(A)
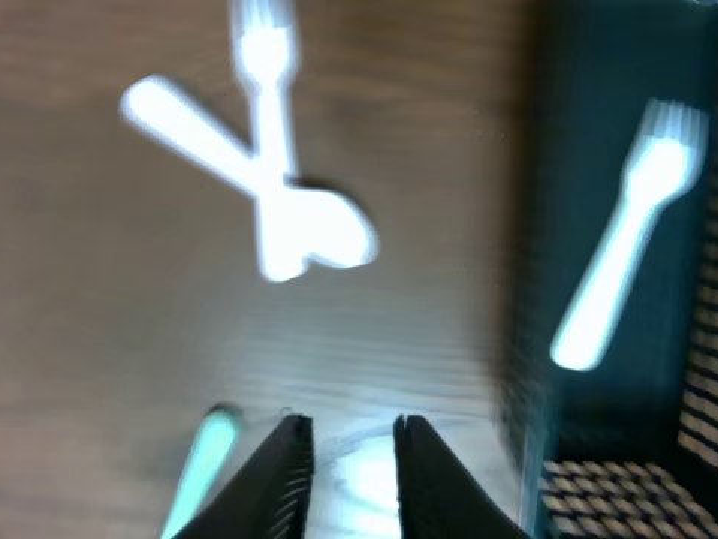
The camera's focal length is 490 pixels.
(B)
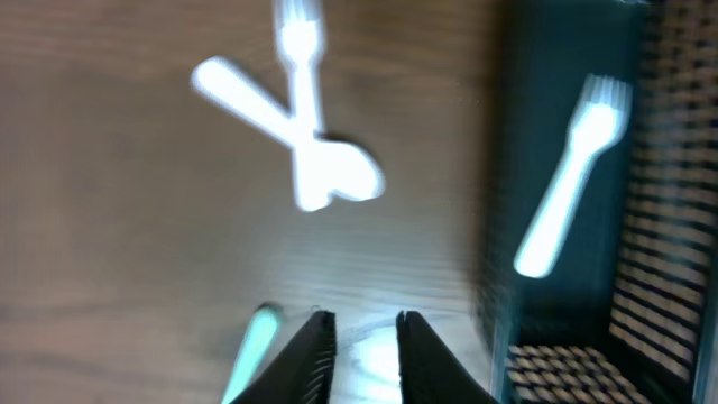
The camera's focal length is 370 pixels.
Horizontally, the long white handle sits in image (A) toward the right.
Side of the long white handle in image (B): right.
